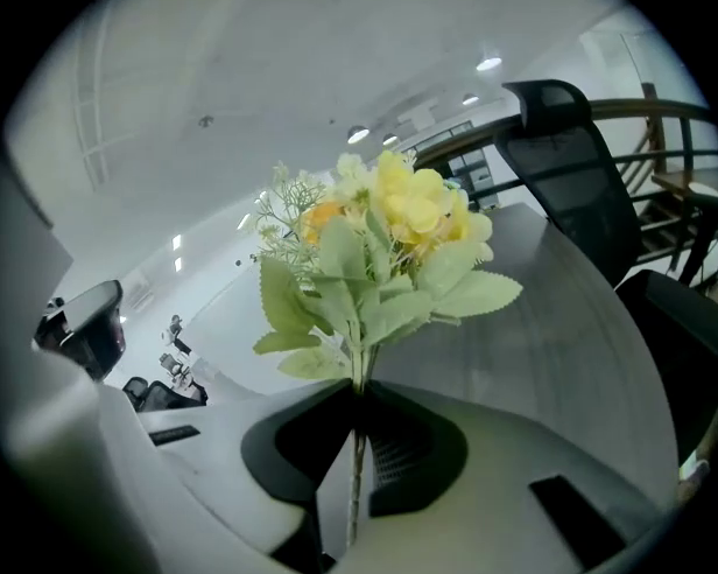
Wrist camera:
(1) Work out how far the surface at column 253, row 193 is from the surface at column 265, row 138. Answer in metres.
Solution: 1.07
(2) Work out how far the surface at column 374, row 154 is from the surface at column 452, row 384. Answer in metres.
Solution: 7.12
(3) Work out how far the surface at column 487, row 364 is from the surface at column 307, row 131. Answer in metres.
Solution: 4.82
(4) Is the separation between the surface at column 452, row 384 and the camera under 0.09 m? (yes/no)
Solution: no
(5) How far is the surface at column 487, row 364 from me, looking through this camera (metres)?
Solution: 0.18
(6) Depth estimate for the surface at column 253, row 193, please. Answer in metres.
Solution: 2.70
